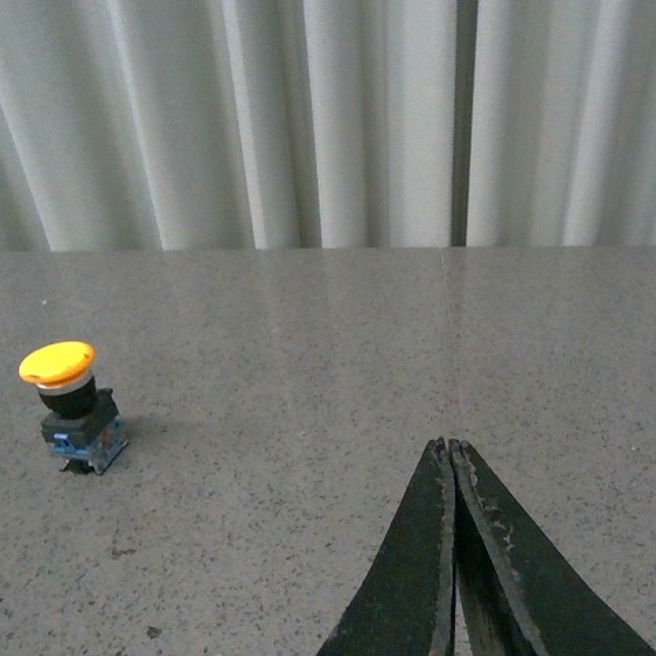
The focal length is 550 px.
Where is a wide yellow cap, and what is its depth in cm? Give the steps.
Position in the image: (60, 362)
Opposite edges: (21, 364), (90, 364)
Span in the image = 90 − 21 = 69 px
Real span ≈ 3.8 cm
Depth = focal length × real span / span in the image = 550 × 3.8 / 69 = 30.3 cm
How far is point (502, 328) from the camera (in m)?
0.481
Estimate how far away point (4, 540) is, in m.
0.293
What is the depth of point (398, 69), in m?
0.591
